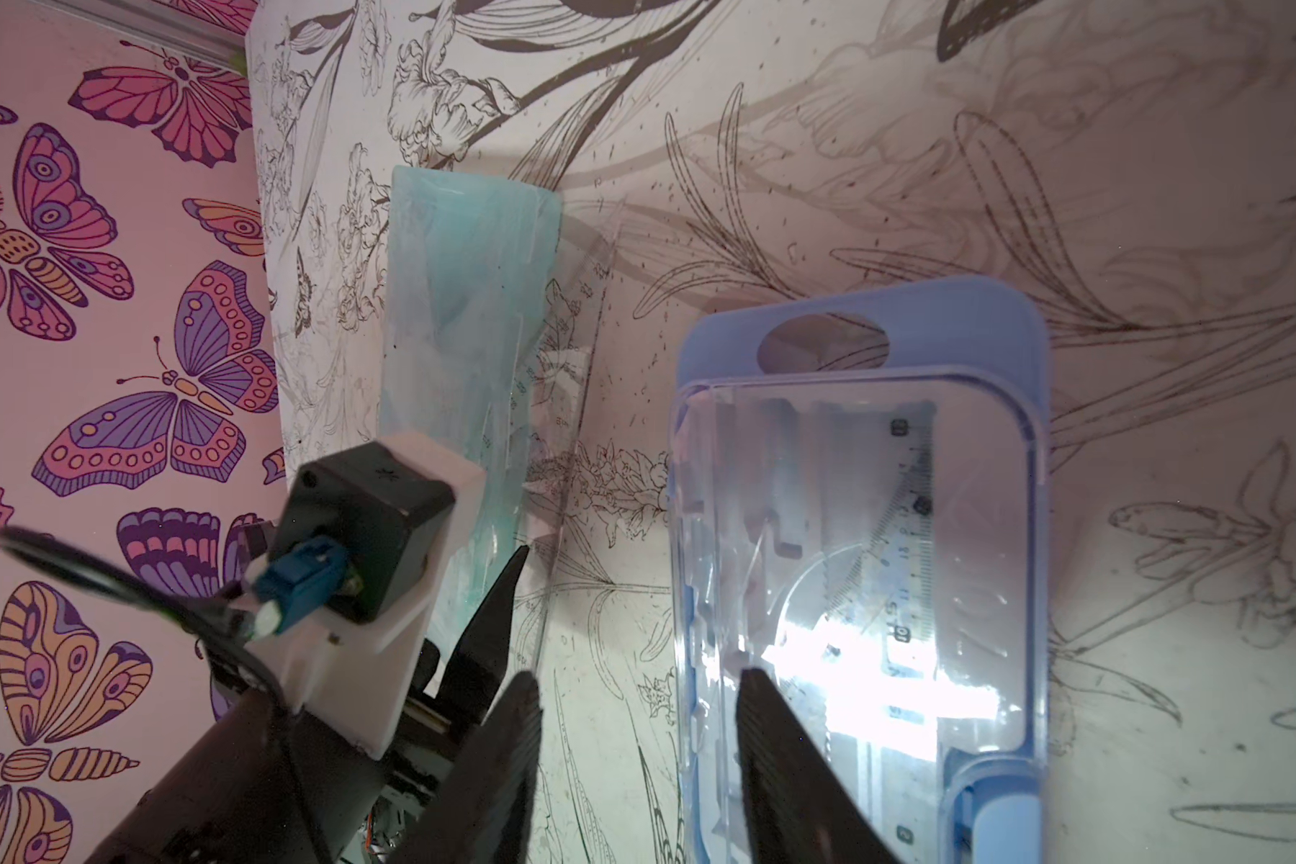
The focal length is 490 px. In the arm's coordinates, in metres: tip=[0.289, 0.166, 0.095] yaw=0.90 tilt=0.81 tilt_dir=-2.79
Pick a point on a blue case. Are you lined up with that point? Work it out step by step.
Blue case: at (857, 490)
Going straight down, the gripper lands at: (799, 586)
Error right in the picture ≈ 0.017 m
Error up in the picture ≈ 0.030 m
Picture right, in the arm's axes = (cos(yaw), sin(yaw)) = (cos(0.90), sin(0.90)) = (0.622, 0.783)
Picture up, in the arm's axes = (-sin(yaw), cos(yaw)) = (-0.783, 0.622)
Move = error right * picture right + error up * picture up = 0.017 * (0.622, 0.783) + 0.030 * (-0.783, 0.622) = (-0.013, 0.032) m
Goal = tip + move = (0.289, 0.166) + (-0.013, 0.032) = (0.276, 0.198) m
Length of the move = sqrt((-0.013)^2 + 0.032^2) = 0.035 m
Lined up (within 0.02 m)? 0.035 >= 0.02, so no
